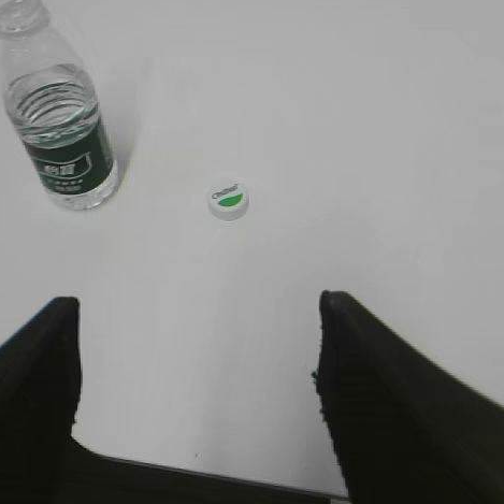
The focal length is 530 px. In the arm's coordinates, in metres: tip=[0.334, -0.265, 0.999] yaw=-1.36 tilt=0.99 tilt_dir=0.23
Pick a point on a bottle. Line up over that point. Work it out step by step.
Bottle: at (51, 101)
Spot straight below the gripper: (207, 474)
Offset right in the image ≈ -0.092 m
Offset up in the image ≈ 0.204 m
Image right, in the arm's axes = (cos(yaw), sin(yaw)) = (cos(-1.36), sin(-1.36)) = (0.209, -0.978)
Image up, in the arm's axes = (-sin(yaw), cos(yaw)) = (0.978, 0.209)
Move = offset right × image right + offset up × image up = -0.092 × (0.209, -0.978) + 0.204 × (0.978, 0.209) = (0.180, 0.133) m
Target = tip + move = (0.334, -0.265) + (0.180, 0.133) = (0.514, -0.132) m
Length of the move = √(0.180² + 0.133²) = 0.224 m
Lined up before moving (within 0.02 m)? 0.224 ≥ 0.02, so no
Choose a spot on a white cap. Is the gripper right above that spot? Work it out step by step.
White cap: at (228, 197)
Spot straight below the gripper: (207, 474)
Offset right in the image ≈ 0.021 m
Offset up in the image ≈ 0.189 m
Image right, in the arm's axes = (cos(yaw), sin(yaw)) = (cos(-1.36), sin(-1.36)) = (0.209, -0.978)
Image up, in the arm's axes = (-sin(yaw), cos(yaw)) = (0.978, 0.209)
Move = offset right × image right + offset up × image up = 0.021 × (0.209, -0.978) + 0.189 × (0.978, 0.209) = (0.189, 0.019) m
Target = tip + move = (0.334, -0.265) + (0.189, 0.019) = (0.523, -0.246) m
Length of the move = √(0.189² + 0.019²) = 0.190 m
Lined up (within 0.02 m)? 0.190 ≥ 0.02, so no
